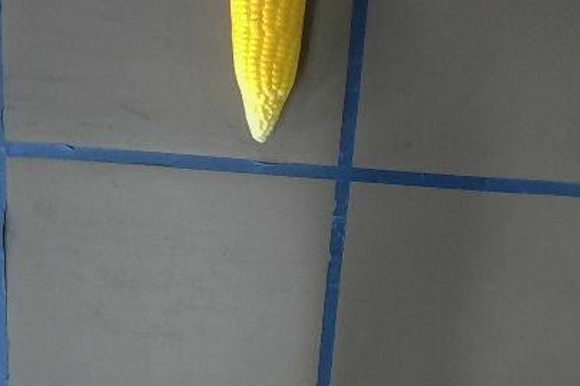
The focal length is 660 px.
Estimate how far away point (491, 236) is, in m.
0.460
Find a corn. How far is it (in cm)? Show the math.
Location: (272, 2)
Opposite edges: (231, 22), (305, 22)
Apparent size = 305 - 231 = 74 px
Physical size ≈ 4.5 cm
Distance from the camera = focal length · physical size / apparent size = 660 · 4.5 / 74 = 40.1 cm
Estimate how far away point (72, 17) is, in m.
0.434
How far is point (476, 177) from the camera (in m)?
0.451
